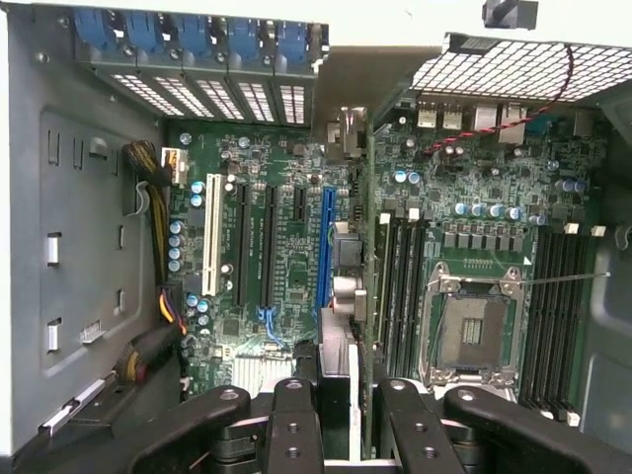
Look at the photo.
[INFO] the motherboard near (276, 179) or the surface at (68, 255) in front: The surface at (68, 255).
[INFO] the bare processor socket near (479, 326) depth from viewpoint: 11.7 inches.
[INFO] deeper object, the surface at (281, 196) vs the surface at (143, 363): The surface at (281, 196).
[INFO] depth reading for the surface at (528, 88): 8.9 inches.
[INFO] distance from camera to the surface at (298, 227): 11.3 inches.
[INFO] dist the surface at (528, 88) to the motherboard near (276, 179): 6.7 inches.
[INFO] deeper object, the surface at (234, 358) vs the surface at (511, 432): The surface at (234, 358).
